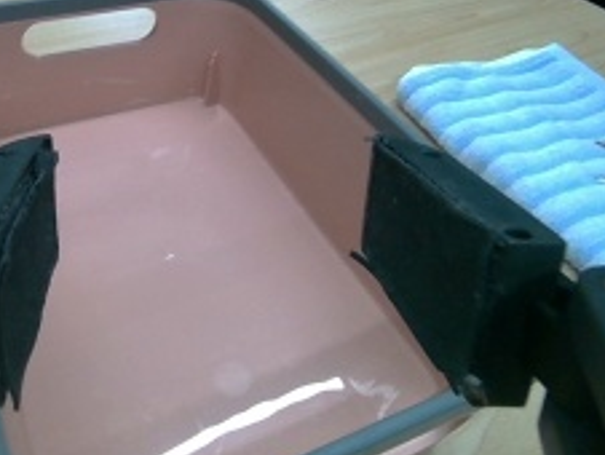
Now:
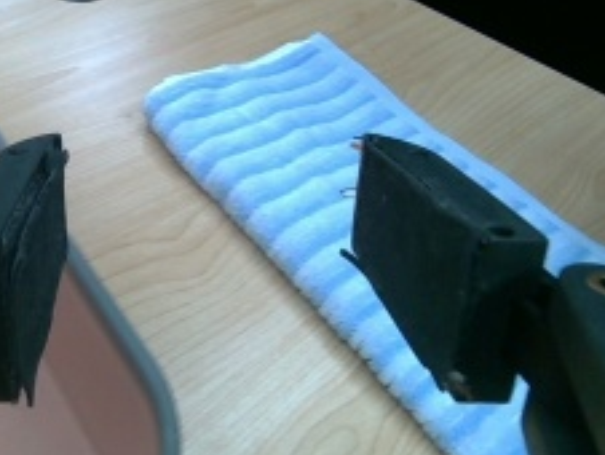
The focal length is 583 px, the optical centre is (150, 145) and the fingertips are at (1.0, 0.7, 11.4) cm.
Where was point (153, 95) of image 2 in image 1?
[409, 78]
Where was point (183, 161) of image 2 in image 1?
[438, 136]
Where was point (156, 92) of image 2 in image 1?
[411, 76]
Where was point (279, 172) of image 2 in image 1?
[534, 154]
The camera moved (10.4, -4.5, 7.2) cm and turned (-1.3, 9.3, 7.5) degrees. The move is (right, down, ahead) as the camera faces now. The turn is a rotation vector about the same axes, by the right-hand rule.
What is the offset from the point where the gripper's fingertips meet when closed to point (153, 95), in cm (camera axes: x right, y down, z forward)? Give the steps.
Same point in image 1: (409, 78)
Lens distortion: small
With the camera's turn undone = (409, 78) rotated by (1.3, -9.3, -7.5) degrees = (292, 43)
Parallax in x = 292 - 153 = 139 px
Pixels from centre = 292 - 150 = 142 px
Depth = (focal length * move right - pixels from centre * move ahead) / parallax = (583 * 10.4 - 142 * 7.2) / 139 = (6063.2 - 1022.4) / 139 = 5040.8 / 139 = 36.3 cm
Right of the camera = (x - centre x) * depth / focal length = (153 - 150) * 36.3 / 583 = 0.2 cm
Down from the camera = (y - centre y) * depth / focal length = (95 - 145) * 36.3 / 583 = -3.1 cm
From the fingertips = (right, down, depth) - fingertips = (0.2, -3.1, 36.3) - (1.0, 0.7, 11.4) = (-0.8, -3.8, 24.9) cm
Is that point where the fingertips would close? no
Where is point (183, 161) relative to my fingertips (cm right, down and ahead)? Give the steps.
Same point in image 1: (438, 136)
Lens distortion: small
With the camera's turn undone = (438, 136) rotated by (1.3, -9.3, -7.5) degrees = (324, 94)
Parallax in x = 324 - 183 = 141 px
Pixels from centre = 324 - 150 = 174 px
Depth = (focal length * move right - pixels from centre * move ahead) / parallax = (583 * 10.4 - 174 * 7.2) / 141 = (6063.2 - 1252.8) / 141 = 4810.4 / 141 = 34.1 cm
Right of the camera = (x - centre x) * depth / focal length = (183 - 150) * 34.1 / 583 = 1.9 cm
Down from the camera = (y - centre y) * depth / focal length = (161 - 145) * 34.1 / 583 = 0.9 cm
From the fingertips = (right, down, depth) - fingertips = (1.9, 0.9, 34.1) - (1.0, 0.7, 11.4) = (0.9, 0.2, 22.7) cm
Is that point where the fingertips would close? no
